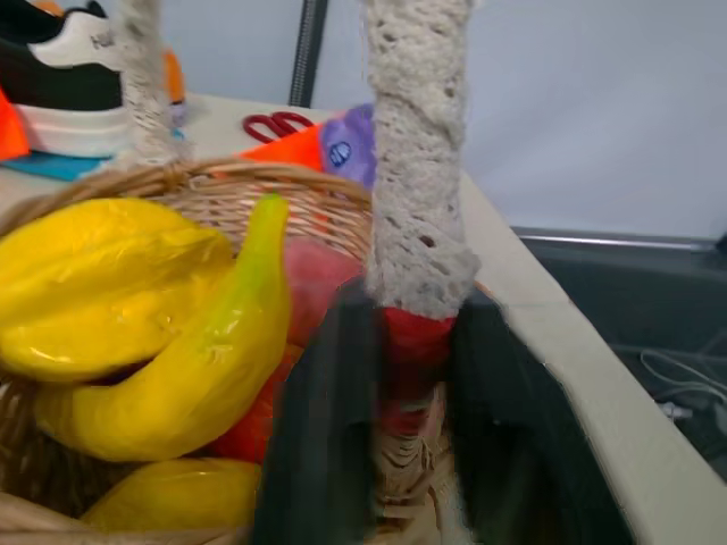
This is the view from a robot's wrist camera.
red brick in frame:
No
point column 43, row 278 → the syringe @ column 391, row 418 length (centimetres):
Can't see any syringe
distance from camera to point column 457, row 32 (centimetres):
6.7
depth at point column 70, row 196 (centimetres):
18.0
pixel of the starfruit:
column 102, row 284
banana (x, y):
column 217, row 353
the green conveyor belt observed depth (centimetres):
Not found
